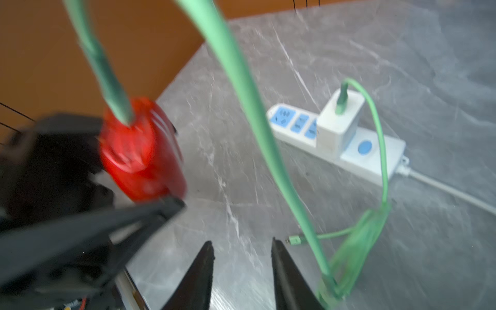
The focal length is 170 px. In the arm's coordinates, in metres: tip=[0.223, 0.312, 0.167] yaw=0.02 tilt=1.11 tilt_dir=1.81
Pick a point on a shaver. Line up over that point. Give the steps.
Shaver: pixel (142, 156)
Where the gripper would land: (293, 267)
Offset right in the picture: about -0.028 m
Offset up in the picture: about 0.032 m
Picture right, in the arm's axes = (cos(yaw), sin(yaw)) = (cos(0.02), sin(0.02)) = (1.000, 0.020)
Picture up, in the arm's axes = (-sin(yaw), cos(yaw)) = (-0.020, 1.000)
Move = offset right * picture right + offset up * picture up = -0.028 * (1.000, 0.020) + 0.032 * (-0.020, 1.000) = (-0.029, 0.031) m
Goal = tip + move = (0.223, 0.312) + (-0.029, 0.031) = (0.194, 0.343) m
Distance to move = sqrt((-0.029)^2 + 0.031^2) = 0.042 m
Lined up to begin with (within 0.02 m)? 0.042 >= 0.02, so no
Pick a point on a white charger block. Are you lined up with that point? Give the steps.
White charger block: pixel (339, 121)
Where the gripper would land: (293, 267)
Offset right in the picture: about 0.082 m
Offset up in the picture: about 0.118 m
Picture right, in the arm's axes = (cos(yaw), sin(yaw)) = (cos(0.02), sin(0.02)) = (1.000, 0.020)
Picture up, in the arm's axes = (-sin(yaw), cos(yaw)) = (-0.020, 1.000)
Move = offset right * picture right + offset up * picture up = 0.082 * (1.000, 0.020) + 0.118 * (-0.020, 1.000) = (0.080, 0.120) m
Goal = tip + move = (0.223, 0.312) + (0.080, 0.120) = (0.303, 0.432) m
Distance to move = sqrt(0.080^2 + 0.120^2) = 0.144 m
Lined up (within 0.02 m)? 0.144 >= 0.02, so no
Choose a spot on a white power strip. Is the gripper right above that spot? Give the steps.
White power strip: pixel (295, 123)
Where the gripper would land: (293, 267)
Offset right in the picture: about 0.037 m
Offset up in the picture: about 0.176 m
Picture right, in the arm's axes = (cos(yaw), sin(yaw)) = (cos(0.02), sin(0.02)) = (1.000, 0.020)
Picture up, in the arm's axes = (-sin(yaw), cos(yaw)) = (-0.020, 1.000)
Move = offset right * picture right + offset up * picture up = 0.037 * (1.000, 0.020) + 0.176 * (-0.020, 1.000) = (0.033, 0.177) m
Goal = tip + move = (0.223, 0.312) + (0.033, 0.177) = (0.256, 0.489) m
Distance to move = sqrt(0.033^2 + 0.177^2) = 0.180 m
Lined up (within 0.02 m)? 0.180 >= 0.02, so no
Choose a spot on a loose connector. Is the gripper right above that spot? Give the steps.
Loose connector: pixel (295, 240)
Where the gripper would land: (293, 267)
Offset right in the picture: about 0.008 m
Offset up in the picture: about 0.027 m
Picture right, in the arm's axes = (cos(yaw), sin(yaw)) = (cos(0.02), sin(0.02)) = (1.000, 0.020)
Picture up, in the arm's axes = (-sin(yaw), cos(yaw)) = (-0.020, 1.000)
Move = offset right * picture right + offset up * picture up = 0.008 * (1.000, 0.020) + 0.027 * (-0.020, 1.000) = (0.007, 0.027) m
Goal = tip + move = (0.223, 0.312) + (0.007, 0.027) = (0.230, 0.339) m
Distance to move = sqrt(0.007^2 + 0.027^2) = 0.028 m
Lined up (within 0.02 m)? 0.028 >= 0.02, so no
